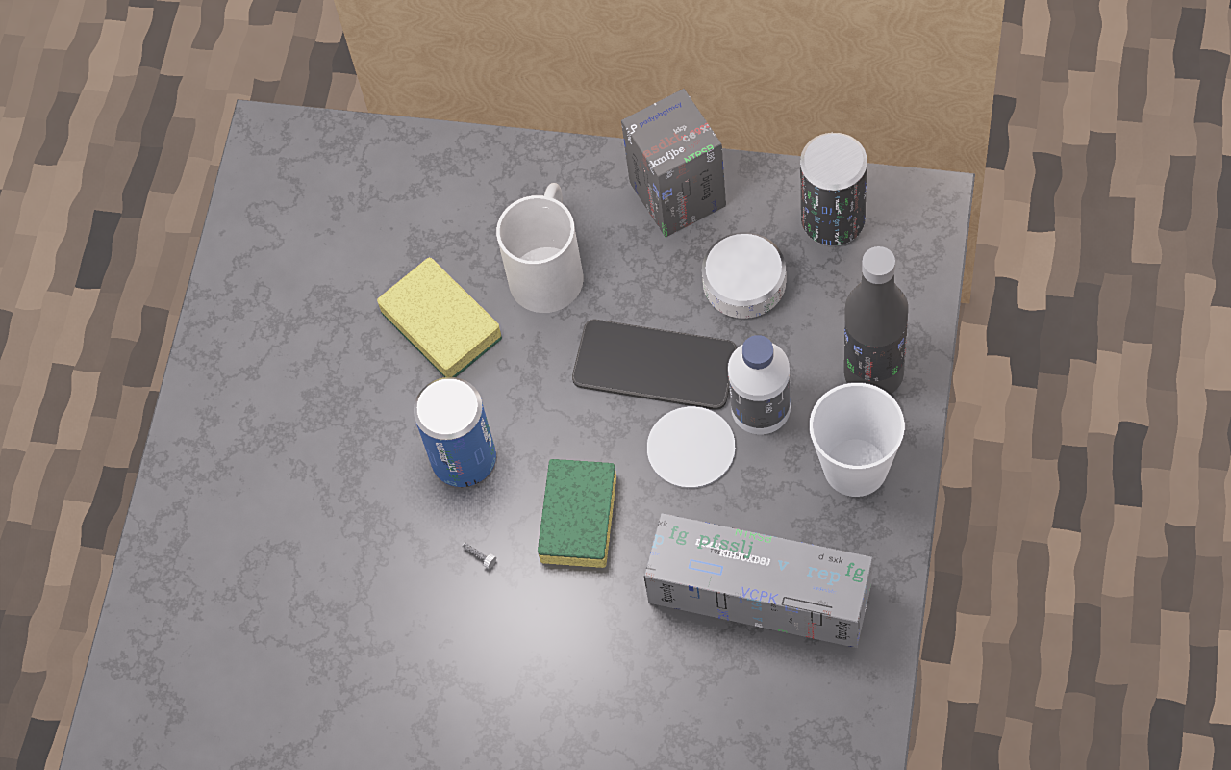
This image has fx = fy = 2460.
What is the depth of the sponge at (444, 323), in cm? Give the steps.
Actual size ≈ 11.6 cm
Edge pixels: (401, 280), (478, 357)
Size in pixels = √((478 − 401)² + (357 − 280)²) = 109 px
Depth = focal length × actual size / size in pixels = 2460 × 11.6 / 109 = 261.8 cm
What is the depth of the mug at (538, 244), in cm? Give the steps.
Actual size ≈ 12.1 cm
Edge pixels: (527, 197), (554, 311)
Size in pixels = √((554 − 527)² + (311 − 197)²) = 117 px
Depth = focal length × actual size / size in pixels = 2460 × 12.1 / 117 = 254.4 cm
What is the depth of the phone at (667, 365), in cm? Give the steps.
Actual size ≈ 15.4 cm
Edge pixels: (578, 351), (728, 375)
Size in pixels = √((728 − 578)² + (375 − 351)²) = 152 px
Depth = focal length × actual size / size in pixels = 2460 × 15.4 / 152 = 249.2 cm
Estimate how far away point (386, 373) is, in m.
2.506
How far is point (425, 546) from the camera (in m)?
2.420
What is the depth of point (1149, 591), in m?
3.281
